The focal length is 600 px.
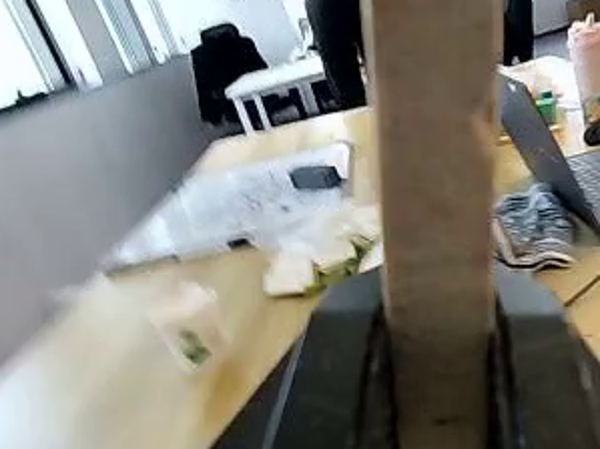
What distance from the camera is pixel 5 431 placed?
81.7cm

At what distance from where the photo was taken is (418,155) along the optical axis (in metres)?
0.064

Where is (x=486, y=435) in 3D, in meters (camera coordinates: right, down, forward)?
(0.024, 0.028, 0.076)

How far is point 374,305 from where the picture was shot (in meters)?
0.078

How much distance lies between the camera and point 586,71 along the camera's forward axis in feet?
4.082

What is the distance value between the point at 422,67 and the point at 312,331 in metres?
0.035

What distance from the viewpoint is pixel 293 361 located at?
0.071 metres

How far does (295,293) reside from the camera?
36.60 inches

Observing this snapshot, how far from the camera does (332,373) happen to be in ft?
0.223

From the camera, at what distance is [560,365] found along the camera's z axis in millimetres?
63

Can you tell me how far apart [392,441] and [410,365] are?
1.0 centimetres

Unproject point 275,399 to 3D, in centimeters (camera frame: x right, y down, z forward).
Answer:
(-0.2, 1.9, 6.7)

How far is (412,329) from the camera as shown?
0.072m

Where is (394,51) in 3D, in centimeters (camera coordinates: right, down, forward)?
(0.9, -1.7, 6.0)
